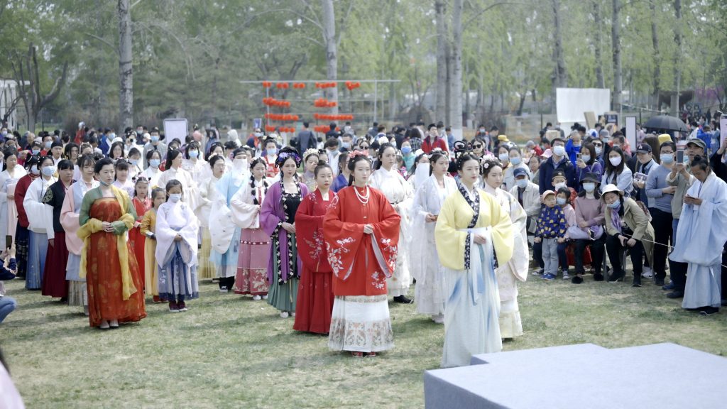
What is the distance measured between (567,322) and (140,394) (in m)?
4.36

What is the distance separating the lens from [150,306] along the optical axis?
34.3ft

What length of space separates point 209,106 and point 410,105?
1462 cm

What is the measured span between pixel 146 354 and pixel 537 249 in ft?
19.4

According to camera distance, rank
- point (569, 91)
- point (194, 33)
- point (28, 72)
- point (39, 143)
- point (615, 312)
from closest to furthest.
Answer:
point (615, 312), point (39, 143), point (569, 91), point (28, 72), point (194, 33)

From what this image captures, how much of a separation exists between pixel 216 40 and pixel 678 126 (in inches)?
1127

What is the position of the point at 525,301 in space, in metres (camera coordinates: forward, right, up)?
(10.15, 1.85, -1.11)

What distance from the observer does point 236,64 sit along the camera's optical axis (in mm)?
46656

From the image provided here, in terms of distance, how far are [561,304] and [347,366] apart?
329 centimetres

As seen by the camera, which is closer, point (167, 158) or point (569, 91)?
point (167, 158)

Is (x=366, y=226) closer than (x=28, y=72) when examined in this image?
Yes

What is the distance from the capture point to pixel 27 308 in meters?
10.4

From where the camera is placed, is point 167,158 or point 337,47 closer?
point 167,158

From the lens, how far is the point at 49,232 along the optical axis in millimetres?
10398

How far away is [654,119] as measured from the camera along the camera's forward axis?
2194cm

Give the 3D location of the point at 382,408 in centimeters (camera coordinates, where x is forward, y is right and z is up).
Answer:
(642, 14, -147)

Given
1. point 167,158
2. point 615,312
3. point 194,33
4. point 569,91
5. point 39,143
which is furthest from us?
point 194,33

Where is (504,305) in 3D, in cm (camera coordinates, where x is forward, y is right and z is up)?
(820, 130, -93)

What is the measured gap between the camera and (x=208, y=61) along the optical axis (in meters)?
45.6

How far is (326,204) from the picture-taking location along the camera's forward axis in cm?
868

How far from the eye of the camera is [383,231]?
7.86m

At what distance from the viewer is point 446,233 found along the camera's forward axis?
24.4 feet

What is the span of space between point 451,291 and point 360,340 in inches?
37.6
